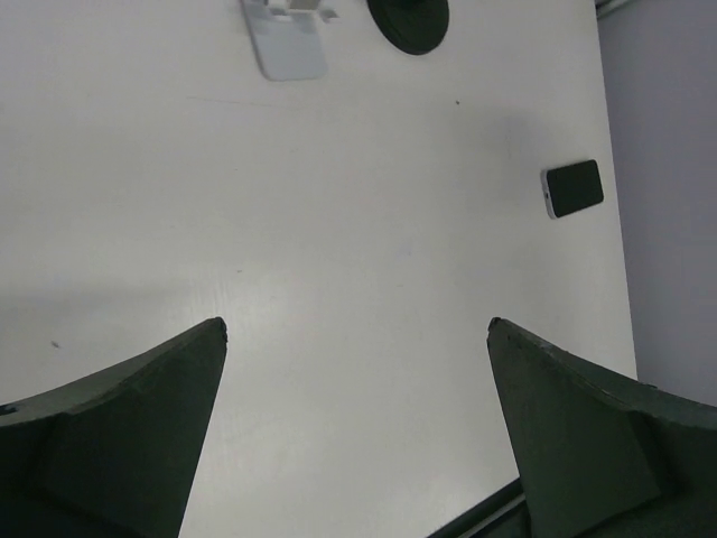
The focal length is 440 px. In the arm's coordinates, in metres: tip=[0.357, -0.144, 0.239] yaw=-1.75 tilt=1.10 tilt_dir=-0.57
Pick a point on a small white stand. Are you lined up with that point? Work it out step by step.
Small white stand: pixel (289, 39)
Where the gripper would land, going straight down: (182, 318)
Offset right in the image ≈ 0.081 m
Offset up in the image ≈ 0.248 m
Image right, in the arm's axes = (cos(yaw), sin(yaw)) = (cos(-1.75), sin(-1.75)) = (-0.178, -0.984)
Image up, in the arm's axes = (-sin(yaw), cos(yaw)) = (0.984, -0.178)
Move = offset right × image right + offset up × image up = 0.081 × (-0.178, -0.984) + 0.248 × (0.984, -0.178) = (0.230, -0.124) m
Goal = tip + move = (0.357, -0.144) + (0.230, -0.124) = (0.587, -0.268) m
Length of the move = √(0.230² + (-0.124)²) = 0.261 m
Lined up (within 0.02 m)? 0.261 ≥ 0.02, so no
